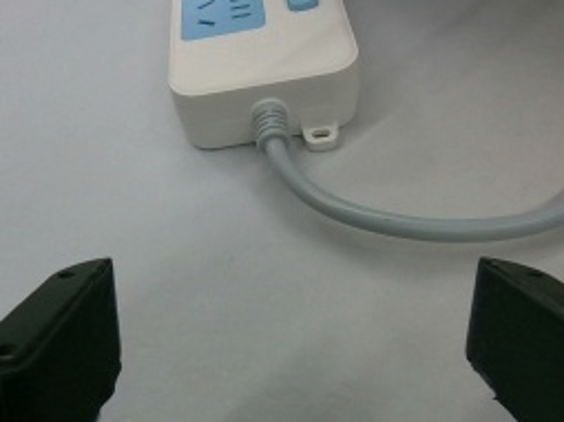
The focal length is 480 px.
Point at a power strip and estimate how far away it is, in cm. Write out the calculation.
Pixel: (264, 47)
Edges: (171, 68), (357, 68)
Size in the image = 357 - 171 = 186 px
True size ≈ 6.7 cm
Depth = focal length * true size / size in the image = 480 * 6.7 / 186 = 17.3 cm
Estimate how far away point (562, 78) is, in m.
0.185
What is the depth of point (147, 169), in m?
0.192
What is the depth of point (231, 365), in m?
0.141
